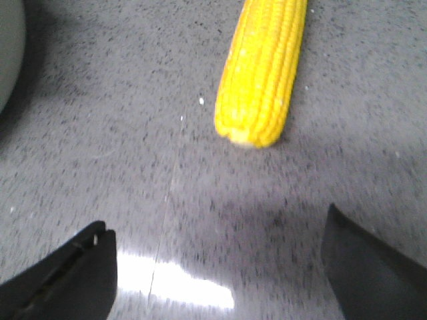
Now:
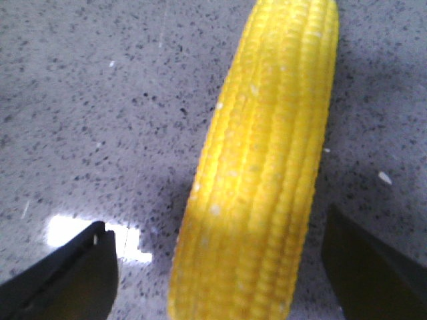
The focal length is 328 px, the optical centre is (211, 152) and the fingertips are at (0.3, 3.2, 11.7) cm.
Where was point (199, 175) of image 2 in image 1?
[232, 43]
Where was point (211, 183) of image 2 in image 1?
[240, 42]
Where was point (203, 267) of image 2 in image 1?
[236, 80]
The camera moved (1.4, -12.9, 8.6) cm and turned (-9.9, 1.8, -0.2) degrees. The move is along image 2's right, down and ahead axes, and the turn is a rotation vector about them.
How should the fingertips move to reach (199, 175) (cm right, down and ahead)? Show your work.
Match in image 1: (232, 43)
Lens distortion: small
With the camera's turn undone = (232, 43) rotated by (9.9, -1.8, 0.2) degrees = (223, -24)
Shift in y = -24 - 175 = -199 px
Pixels from centre = -24 - 152 = -176 px
Depth = (focal length × move down - pixels from centre × move ahead) / shift = (328 × (-12.9) - (-176) × 8.6) / (-199) = (-4231.2 - (-1513.6)) / (-199) = -2717.6 / (-199) = 13.7 cm
Right of the camera = (x - centre x) × depth / focal length = (199 - 211) × 13.7 / 328 = -0.5 cm
Down from the camera = (y - centre y) × depth / focal length = (175 - 152) × 13.7 / 328 = 1.0 cm
Offset = (right, down, depth) - fingertips = (-0.5, 1.0, 13.7) - (0.3, 3.2, 11.7) = (-0.8, -2.2, 2.0) cm
Would closing now pinch that exact spot? no
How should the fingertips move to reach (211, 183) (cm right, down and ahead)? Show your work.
Match in image 1: (240, 42)
Lens distortion: small
With the camera's turn undone = (240, 42) rotated by (9.9, -1.8, 0.2) degrees = (232, -25)
Shift in y = -25 - 183 = -208 px
Pixels from centre = -25 - 152 = -177 px
Depth = (focal length × move down - pixels from centre × move ahead) / shift = (328 × (-12.9) - (-177) × 8.6) / (-208) = (-4231.2 - (-1522.2)) / (-208) = -2709 / (-208) = 13.0 cm
Right of the camera = (x - centre x) × depth / focal length = (211 - 211) × 13.0 / 328 = 0.0 cm
Down from the camera = (y - centre y) × depth / focal length = (183 - 152) × 13.0 / 328 = 1.2 cm
Offset = (right, down, depth) - fingertips = (0.0, 1.2, 13.0) - (0.3, 3.2, 11.7) = (-0.3, -2.0, 1.3) cm
Would closing now pinch that exact spot? no
